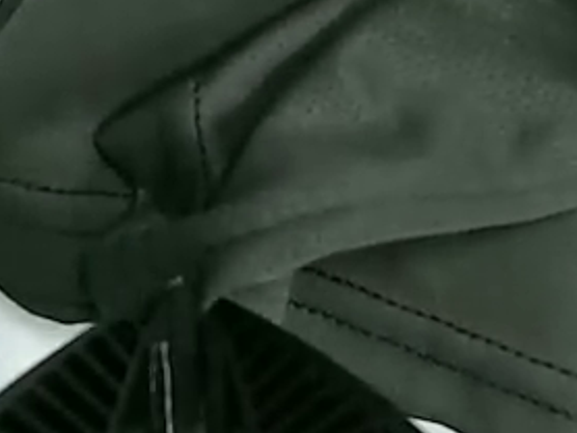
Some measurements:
Checking: how far is the black shirt near 414,61 from my camera right now?
A: 13.1 cm B: 20.2 cm
A
Estimate the true distance between the black shirt near 414,61 and the surface at 571,272.
A: 4.3 cm B: 7.3 cm
A
please estimate depth for the surface at 212,272
A: 13.7 cm B: 28.9 cm C: 42.0 cm D: 19.9 cm
A
Could you estimate how far the surface at 571,272 is from the camera?
A: 3.8 cm B: 7.5 cm C: 14.7 cm
C
If I drew a straight line from the surface at 451,133 to the surface at 461,96, how long would it be?
0.5 cm.
What's the distance to the surface at 524,313 from the camera position?
A: 15.0 cm B: 7.3 cm C: 1.8 cm D: 3.6 cm
A
which one closer to camera, the surface at 299,284 or the surface at 461,96?
A: the surface at 299,284 B: the surface at 461,96
B
dist the surface at 524,313 to the surface at 212,272?
A: 3.2 cm B: 2.1 cm C: 4.9 cm D: 7.5 cm
C
